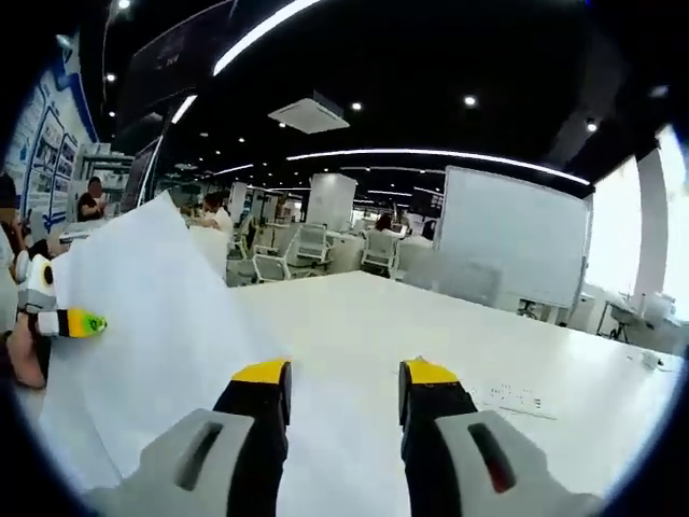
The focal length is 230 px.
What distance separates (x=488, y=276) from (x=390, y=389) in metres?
0.77

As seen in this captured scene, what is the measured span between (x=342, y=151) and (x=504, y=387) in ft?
15.56

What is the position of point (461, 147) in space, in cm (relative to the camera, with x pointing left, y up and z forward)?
(-209.0, 205.6, 330.9)

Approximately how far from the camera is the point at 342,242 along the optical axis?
3.72m

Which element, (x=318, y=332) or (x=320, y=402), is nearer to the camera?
(x=320, y=402)

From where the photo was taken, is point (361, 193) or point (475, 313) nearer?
point (475, 313)

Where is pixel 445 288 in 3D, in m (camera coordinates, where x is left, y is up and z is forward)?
(-0.443, -0.118, 0.931)

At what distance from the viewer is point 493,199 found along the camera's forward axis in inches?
36.48

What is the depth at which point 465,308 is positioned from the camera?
689 millimetres

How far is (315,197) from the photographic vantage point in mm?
4864

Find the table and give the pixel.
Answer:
(452,334)

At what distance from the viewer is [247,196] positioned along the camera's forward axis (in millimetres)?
4850

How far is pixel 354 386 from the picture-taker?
274mm

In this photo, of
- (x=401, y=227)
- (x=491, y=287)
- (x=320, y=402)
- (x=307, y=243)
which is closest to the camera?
(x=320, y=402)

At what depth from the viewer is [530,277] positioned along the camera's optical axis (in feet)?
2.81

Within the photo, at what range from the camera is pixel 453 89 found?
192.3 centimetres

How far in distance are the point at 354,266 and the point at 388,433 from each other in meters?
3.63

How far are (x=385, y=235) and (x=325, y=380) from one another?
3493 mm
